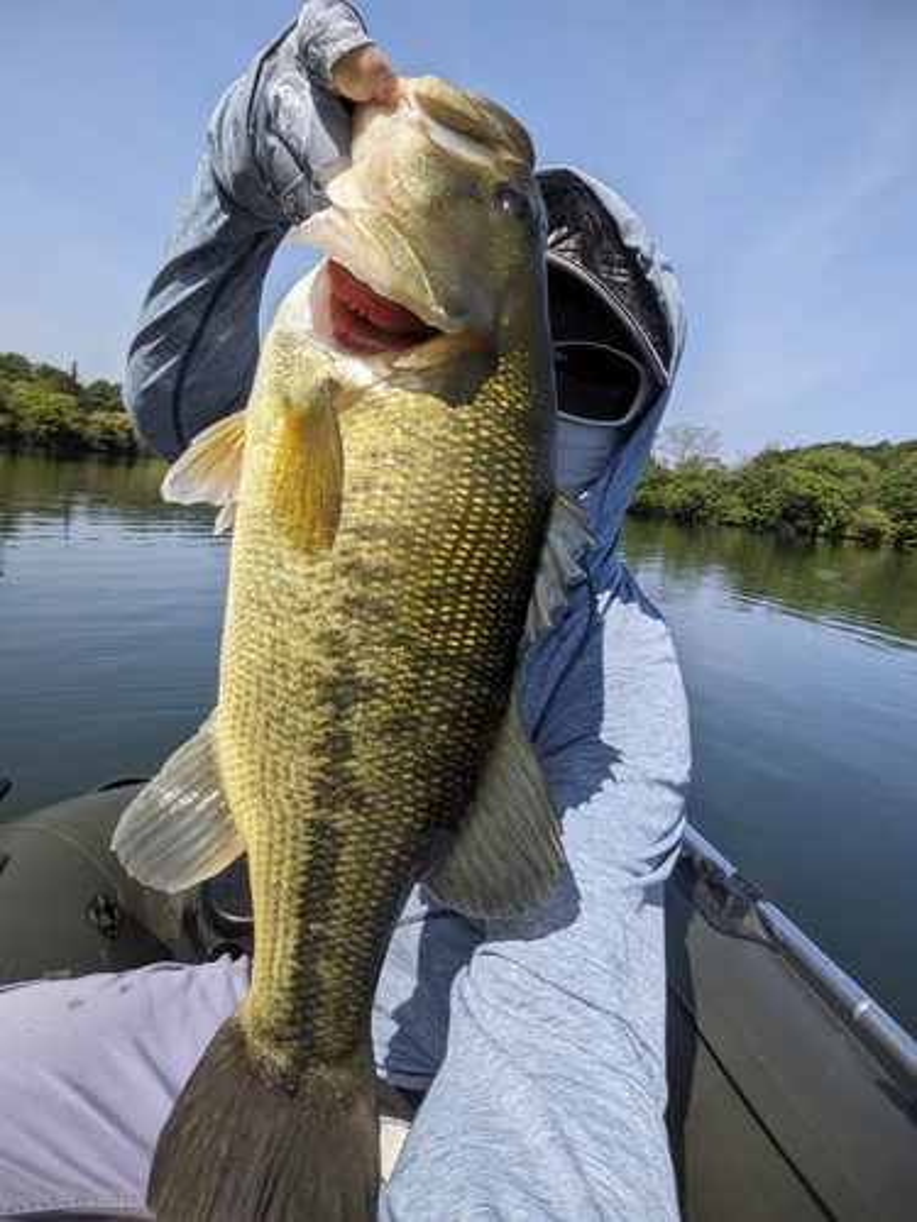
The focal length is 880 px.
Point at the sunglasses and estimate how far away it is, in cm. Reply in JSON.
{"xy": [600, 382], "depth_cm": 76.6}
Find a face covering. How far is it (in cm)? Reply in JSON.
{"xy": [585, 450], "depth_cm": 80.5}
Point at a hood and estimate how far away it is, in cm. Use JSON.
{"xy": [629, 299], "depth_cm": 71.9}
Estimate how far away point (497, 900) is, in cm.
50.2
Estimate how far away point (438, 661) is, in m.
0.481
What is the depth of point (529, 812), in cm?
50.6
